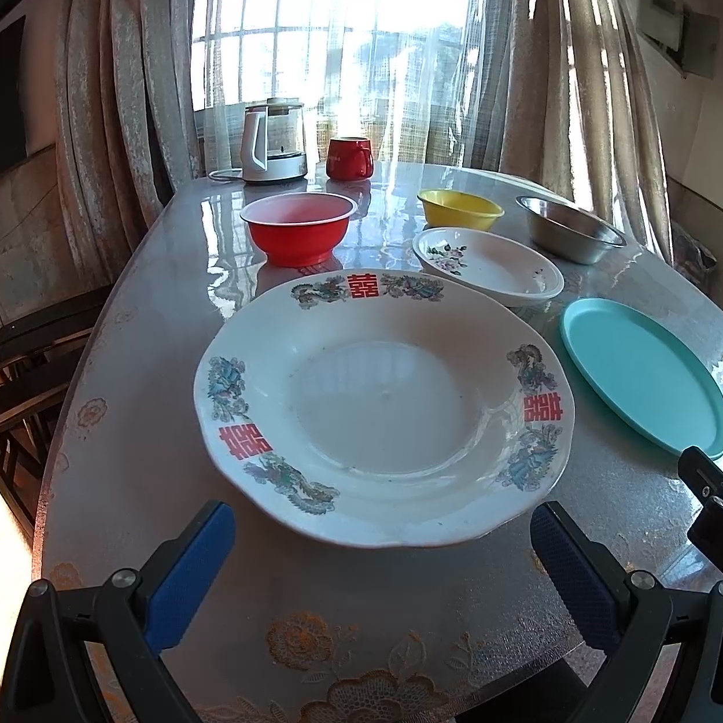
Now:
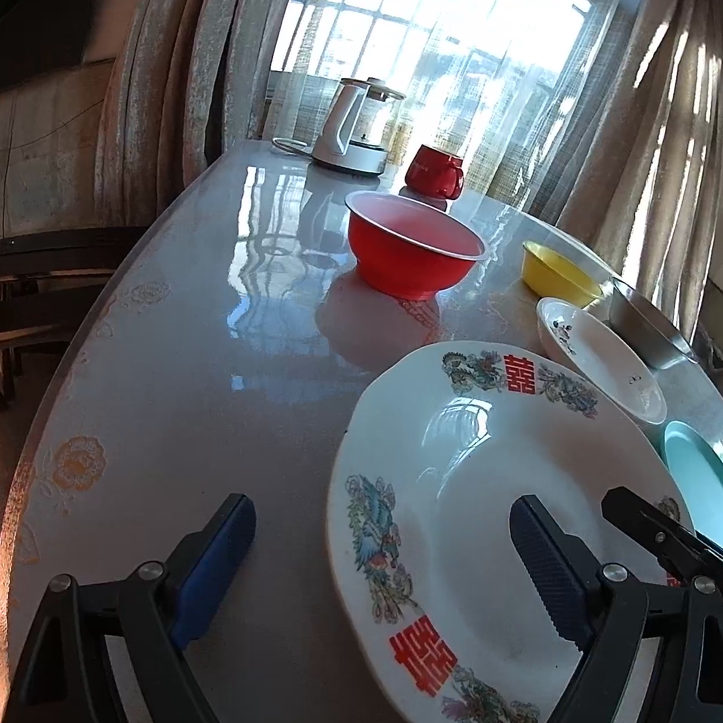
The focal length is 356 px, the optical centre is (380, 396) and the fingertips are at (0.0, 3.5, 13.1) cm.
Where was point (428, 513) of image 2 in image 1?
[282, 382]
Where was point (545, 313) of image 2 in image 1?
[423, 241]
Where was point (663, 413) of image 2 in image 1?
[559, 290]
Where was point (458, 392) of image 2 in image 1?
[306, 308]
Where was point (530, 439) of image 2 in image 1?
[382, 329]
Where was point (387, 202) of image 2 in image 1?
[275, 202]
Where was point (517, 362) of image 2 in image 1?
[360, 278]
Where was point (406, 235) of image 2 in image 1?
[287, 221]
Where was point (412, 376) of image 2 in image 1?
[266, 305]
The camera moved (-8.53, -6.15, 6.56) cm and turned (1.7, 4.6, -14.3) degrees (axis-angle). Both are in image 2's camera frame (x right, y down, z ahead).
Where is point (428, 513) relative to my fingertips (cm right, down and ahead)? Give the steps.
Same point in image 1: (282, 382)
Lens distortion: small
With the camera's turn undone = (282, 382) rotated by (-1.7, -4.6, 14.3) degrees = (256, 364)
Shift in x = 256 - 428 = -172 px
Pixels from centre = 256 - 380 = -124 px
Depth = (focal length × move right - pixels from centre × move ahead) / shift = (356 × (-8.53) - (-124) × 6.56) / (-172) = (-3036.68 - (-813.44)) / (-172) = -2223.24 / (-172) = 12.9 cm
Right of the camera ≈ 1.8 cm
Down from the camera ≈ 4.5 cm
From the fingertips = (right, down, depth) - fingertips = (1.8, 4.5, 12.9) - (0.0, 3.5, 13.1) = (1.8, 1.0, -0.2) cm
Between the fingers? yes
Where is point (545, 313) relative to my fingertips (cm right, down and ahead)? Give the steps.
Same point in image 1: (423, 241)
Lens distortion: too large to triangulate
Estimated depth ≈ 27.9 cm
Right of the camera ≈ 14.3 cm
Down from the camera ≈ -7.2 cm
From the fingertips = (right, down, depth) - fingertips = (14.3, -7.2, 27.9) - (0.0, 3.5, 13.1) = (14.3, -10.7, 14.8) cm
Between the fingers? no
